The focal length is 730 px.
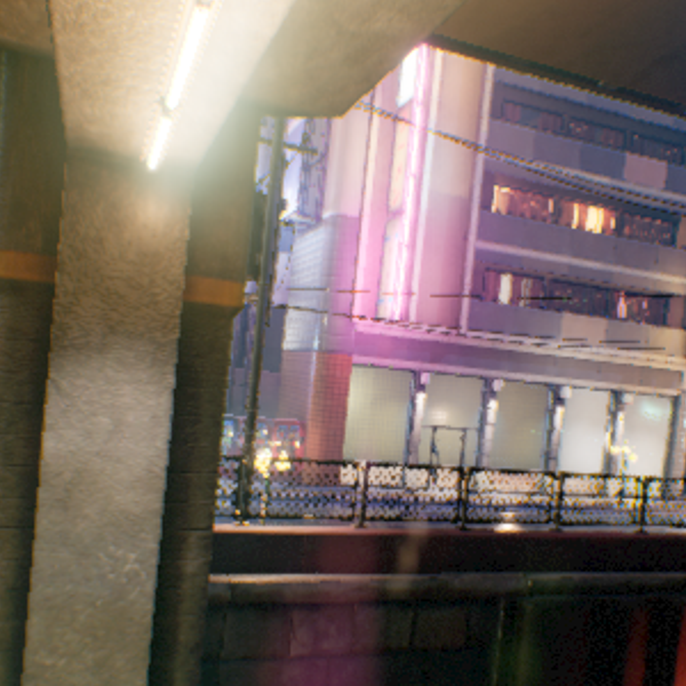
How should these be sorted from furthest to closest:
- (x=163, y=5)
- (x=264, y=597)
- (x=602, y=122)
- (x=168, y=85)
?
(x=602, y=122) > (x=264, y=597) > (x=168, y=85) > (x=163, y=5)

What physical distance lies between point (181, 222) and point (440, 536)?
7.95 meters

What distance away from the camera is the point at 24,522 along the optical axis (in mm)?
9444

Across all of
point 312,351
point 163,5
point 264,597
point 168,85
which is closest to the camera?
point 163,5

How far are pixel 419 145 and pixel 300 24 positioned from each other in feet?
57.4

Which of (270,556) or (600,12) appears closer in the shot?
(600,12)

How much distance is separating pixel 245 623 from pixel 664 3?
432 inches

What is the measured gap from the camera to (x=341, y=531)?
13.5m

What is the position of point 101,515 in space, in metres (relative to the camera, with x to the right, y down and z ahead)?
(-3.06, 2.24, 9.37)

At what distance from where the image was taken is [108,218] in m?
9.43

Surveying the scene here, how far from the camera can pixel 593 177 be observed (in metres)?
27.3

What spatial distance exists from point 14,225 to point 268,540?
265 inches

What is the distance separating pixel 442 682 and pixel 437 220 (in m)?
16.0

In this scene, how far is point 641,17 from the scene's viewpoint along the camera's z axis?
7.37m

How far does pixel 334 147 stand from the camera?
25.1 m

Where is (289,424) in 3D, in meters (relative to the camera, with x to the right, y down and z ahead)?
(-1.76, 2.80, 24.52)

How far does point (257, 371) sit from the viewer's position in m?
13.5

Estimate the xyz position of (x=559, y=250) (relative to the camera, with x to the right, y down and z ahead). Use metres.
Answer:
(8.00, -3.32, 26.89)

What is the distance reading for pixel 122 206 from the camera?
9.48 meters

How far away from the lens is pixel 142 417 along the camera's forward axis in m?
9.53

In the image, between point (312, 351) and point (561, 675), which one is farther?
point (312, 351)

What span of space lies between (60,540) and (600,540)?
435 inches

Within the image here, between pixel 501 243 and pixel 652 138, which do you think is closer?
pixel 501 243
